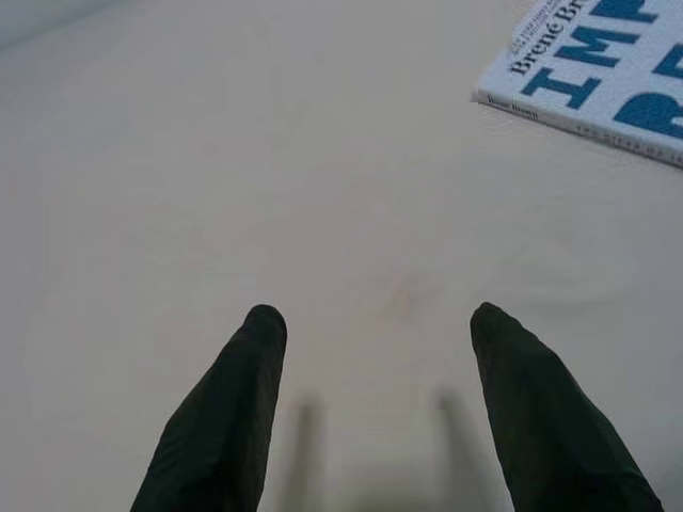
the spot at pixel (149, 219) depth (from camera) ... 29.7 centimeters
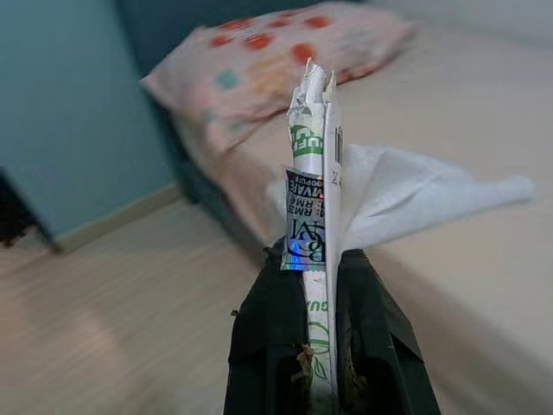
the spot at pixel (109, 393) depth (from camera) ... 81.8 centimeters
